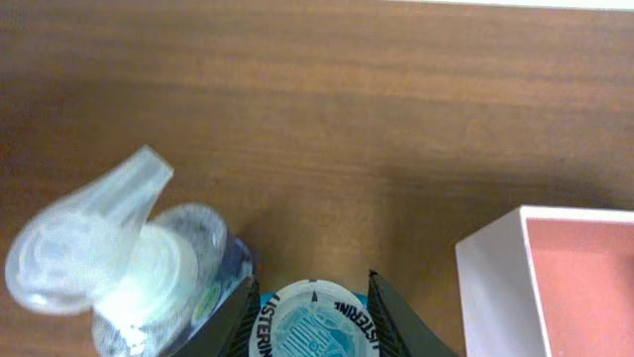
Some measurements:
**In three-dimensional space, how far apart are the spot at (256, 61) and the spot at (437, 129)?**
The actual distance between the spot at (256, 61) and the spot at (437, 129) is close to 0.206 metres.

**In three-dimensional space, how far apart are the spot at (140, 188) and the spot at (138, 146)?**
The actual distance between the spot at (140, 188) and the spot at (138, 146) is close to 0.236 metres.

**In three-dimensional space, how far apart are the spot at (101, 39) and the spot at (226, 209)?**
The actual distance between the spot at (101, 39) and the spot at (226, 209) is close to 0.277 metres.

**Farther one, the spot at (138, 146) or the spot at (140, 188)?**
Depth comparison of the spot at (138, 146) and the spot at (140, 188): the farther is the spot at (138, 146).

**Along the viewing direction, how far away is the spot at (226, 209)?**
Looking through the camera, the spot at (226, 209) is about 0.282 metres away.

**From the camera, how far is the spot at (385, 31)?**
The distance from the camera to the spot at (385, 31) is 0.370 metres.

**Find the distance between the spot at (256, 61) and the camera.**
The spot at (256, 61) sits 0.355 metres from the camera.

